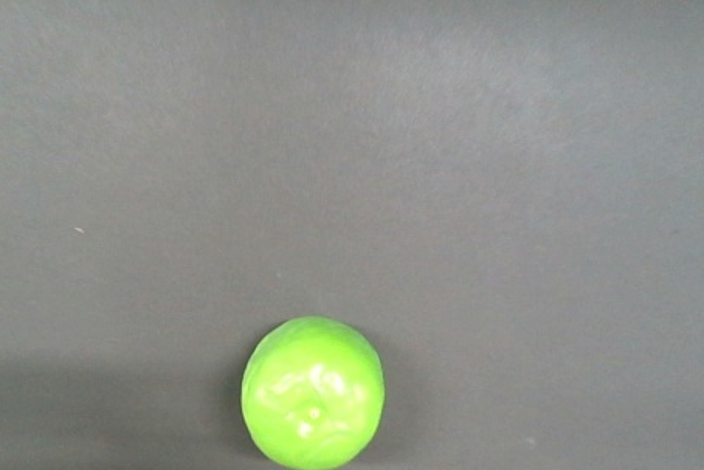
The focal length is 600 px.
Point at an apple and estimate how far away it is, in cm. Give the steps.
Position in the image: (315, 394)
Endpoints: (241, 394), (385, 394)
Size in pixels = 385 - 241 = 144 px
True size ≈ 7.3 cm
Depth = focal length × true size / size in pixels = 600 × 7.3 / 144 = 30.4 cm
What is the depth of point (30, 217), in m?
0.335
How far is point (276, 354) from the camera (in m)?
0.302
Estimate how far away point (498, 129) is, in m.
0.332
